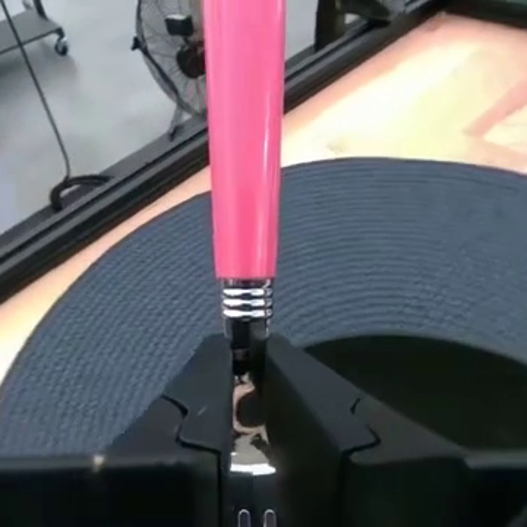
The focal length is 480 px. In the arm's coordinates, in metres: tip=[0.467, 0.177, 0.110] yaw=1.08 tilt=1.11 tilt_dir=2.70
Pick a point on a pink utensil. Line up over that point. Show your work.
Pink utensil: pixel (248, 132)
Where the gripper would land: (242, 351)
Error right in the image ≈ 0.004 m
Error up in the image ≈ 0.019 m
Image right, in the arm's axes = (cos(yaw), sin(yaw)) = (cos(1.08), sin(1.08)) = (0.471, 0.882)
Image up, in the arm's axes = (-sin(yaw), cos(yaw)) = (-0.882, 0.471)
Move = error right × image right + error up × image up = 0.004 × (0.471, 0.882) + 0.019 × (-0.882, 0.471) = (-0.015, 0.012) m
Goal = tip + move = (0.467, 0.177) + (-0.015, 0.012) = (0.452, 0.189) m
Distance to move = √((-0.015)² + 0.012²) = 0.019 m
Lined up before moving (within 0.02 m)? 0.019 < 0.02, so yes
